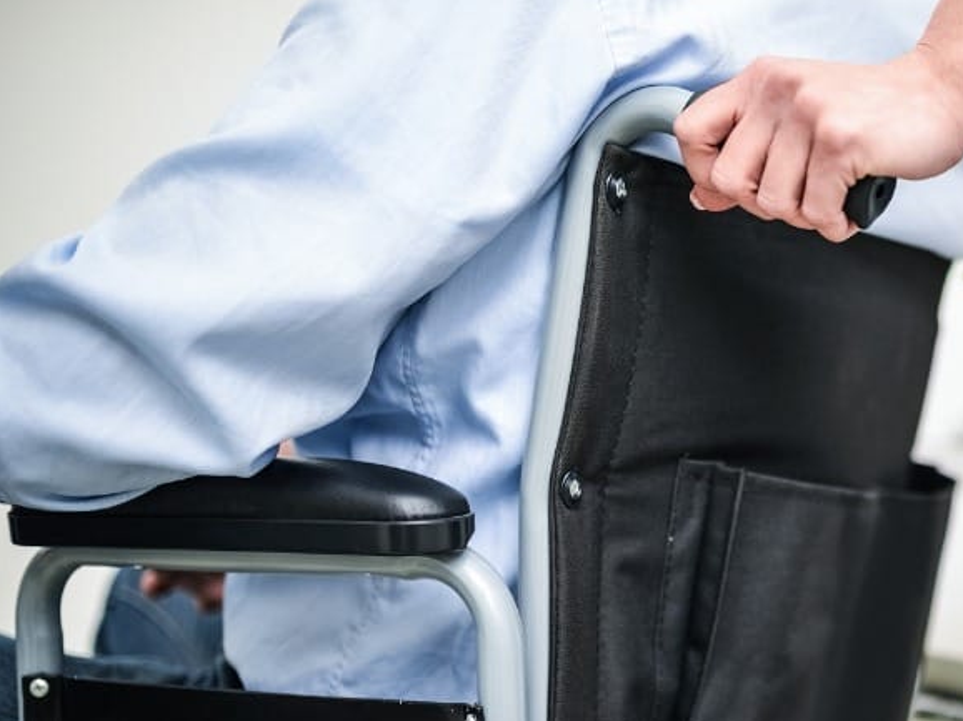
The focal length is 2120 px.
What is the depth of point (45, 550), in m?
1.214
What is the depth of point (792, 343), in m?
1.296
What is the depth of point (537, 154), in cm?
115.7
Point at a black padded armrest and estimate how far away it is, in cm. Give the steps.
Pixel: (272, 513)
Edges: (12, 523), (469, 507)
Size in the image = sqrt((469 - 12)**2 + (523 - 507)**2) = 457 px
Physical size ~ 24.6 cm
Distance from the camera = focal length * physical size / size in the image = 2120 * 24.6 / 457 = 114.1 cm
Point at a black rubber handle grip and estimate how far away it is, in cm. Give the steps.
Pixel: (858, 193)
Edges: (688, 100), (885, 208)
Size in the image = sqrt((885 - 688)**2 + (208 - 100)**2) = 225 px
Physical size ~ 11.5 cm
Distance from the camera = focal length * physical size / size in the image = 2120 * 11.5 / 225 = 108.4 cm
